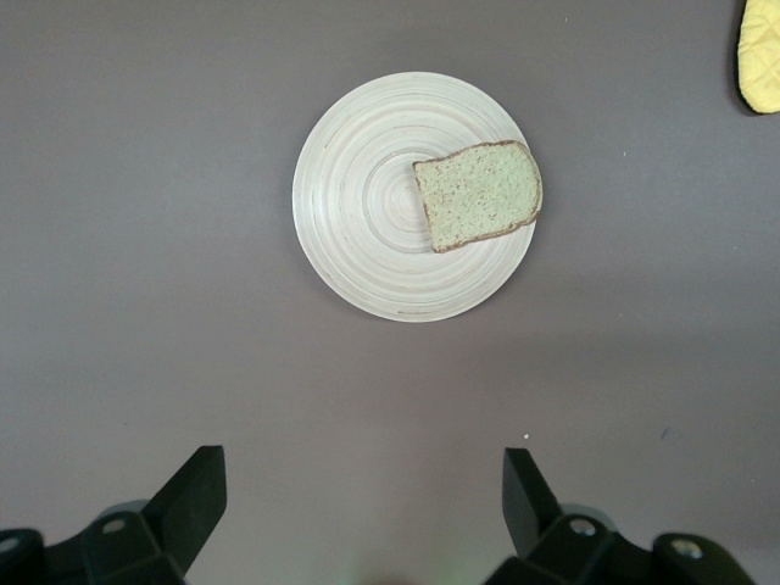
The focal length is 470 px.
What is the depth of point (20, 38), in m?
0.616
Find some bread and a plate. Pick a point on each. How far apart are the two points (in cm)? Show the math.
Bread: pixel (480, 191), depth ≈ 56.9 cm
Plate: pixel (358, 213), depth ≈ 61.4 cm
Gap in the image plane ≈ 15.1 cm
Depth gap = 61.4 − 56.9 = 4.5 cm
Straight-line distance = √(gap in the image plane² + depth gap²) = √(15.1² + 4.5²) = 15.8 cm
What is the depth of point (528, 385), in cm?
64.7
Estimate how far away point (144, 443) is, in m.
0.692
